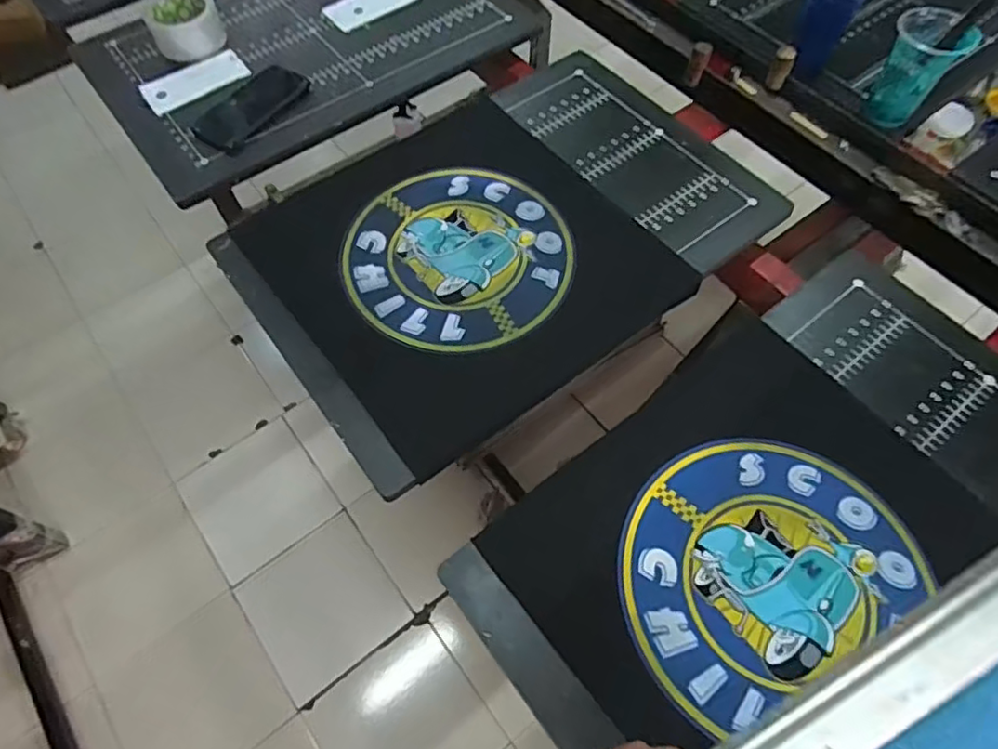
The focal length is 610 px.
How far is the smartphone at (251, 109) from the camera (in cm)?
82.8
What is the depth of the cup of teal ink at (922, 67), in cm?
77.1
